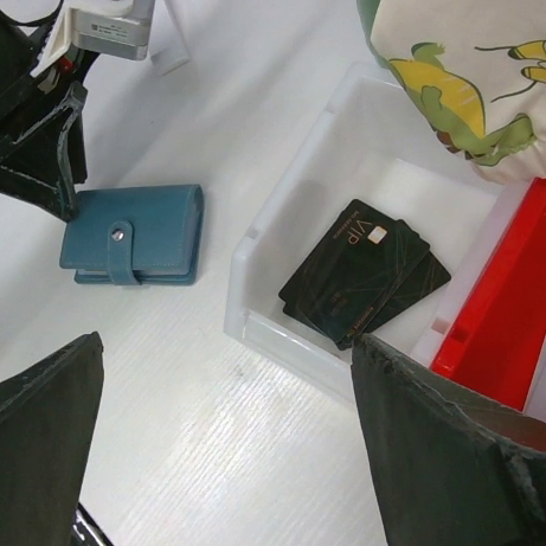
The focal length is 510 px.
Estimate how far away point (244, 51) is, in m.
0.432
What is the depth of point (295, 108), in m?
0.401
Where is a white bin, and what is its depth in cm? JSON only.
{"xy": [374, 159], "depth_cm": 36.6}
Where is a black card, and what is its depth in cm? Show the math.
Pixel: (371, 249)
Endpoints: (308, 325), (394, 221)
Span in pixels = sqrt((394 - 308)^2 + (325 - 221)^2) = 135 px
Actual span: about 9.1 cm
Depth = focal length * actual span / span in pixels = 510 * 9.1 / 135 = 34.4 cm
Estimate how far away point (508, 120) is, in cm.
19.4
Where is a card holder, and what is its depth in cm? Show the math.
Pixel: (134, 236)
Endpoints: (132, 188), (132, 284)
Span in pixels = 284 - 188 = 96 px
Actual span: about 7.6 cm
Depth = focal length * actual span / span in pixels = 510 * 7.6 / 96 = 40.4 cm
